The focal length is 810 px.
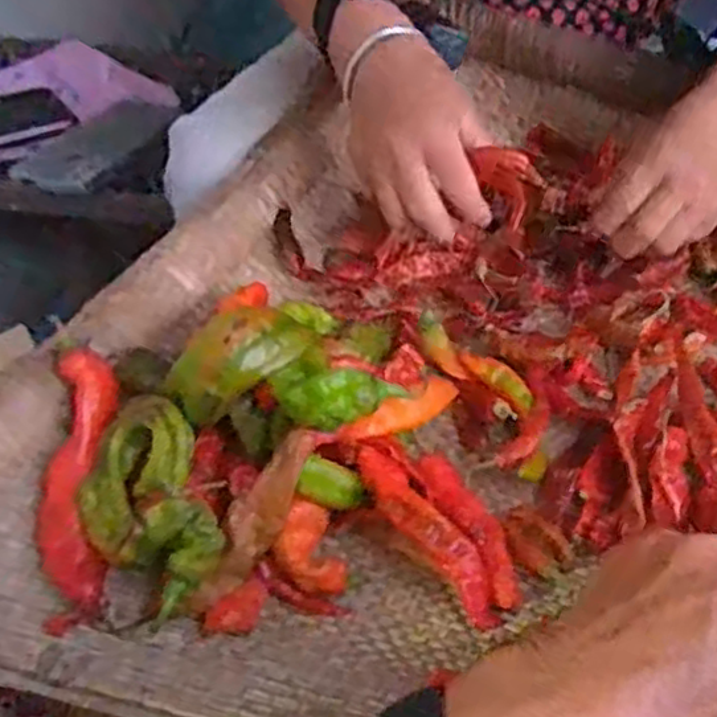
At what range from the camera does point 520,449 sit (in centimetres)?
47.8

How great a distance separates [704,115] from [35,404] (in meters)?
0.444

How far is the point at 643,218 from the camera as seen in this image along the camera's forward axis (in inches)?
20.74

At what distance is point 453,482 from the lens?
485 millimetres

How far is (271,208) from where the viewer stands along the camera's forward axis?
63.5cm

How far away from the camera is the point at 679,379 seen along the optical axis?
0.506 m

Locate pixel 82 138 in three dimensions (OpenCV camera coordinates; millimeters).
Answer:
(-237, -193, 903)

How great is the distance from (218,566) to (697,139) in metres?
0.395

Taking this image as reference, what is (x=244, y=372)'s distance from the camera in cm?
44.0

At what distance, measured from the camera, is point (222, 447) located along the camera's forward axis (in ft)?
1.689

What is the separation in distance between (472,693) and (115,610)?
0.258m

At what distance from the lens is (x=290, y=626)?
0.457 metres

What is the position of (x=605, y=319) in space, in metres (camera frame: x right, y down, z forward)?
(0.173, -0.025, 0.548)

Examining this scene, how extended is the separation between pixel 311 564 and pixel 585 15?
543 millimetres

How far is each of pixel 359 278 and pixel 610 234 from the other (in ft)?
0.606

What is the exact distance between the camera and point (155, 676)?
427 millimetres

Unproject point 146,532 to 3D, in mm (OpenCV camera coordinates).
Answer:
(-98, 91, 433)
